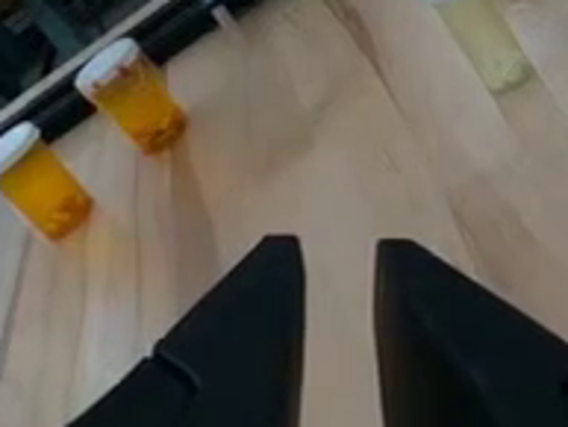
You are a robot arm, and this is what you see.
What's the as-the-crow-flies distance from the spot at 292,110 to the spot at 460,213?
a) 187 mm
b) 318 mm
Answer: a
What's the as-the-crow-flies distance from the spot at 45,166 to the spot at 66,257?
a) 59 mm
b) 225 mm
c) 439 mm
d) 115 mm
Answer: a
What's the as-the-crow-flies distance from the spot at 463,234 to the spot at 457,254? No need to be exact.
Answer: 11 mm
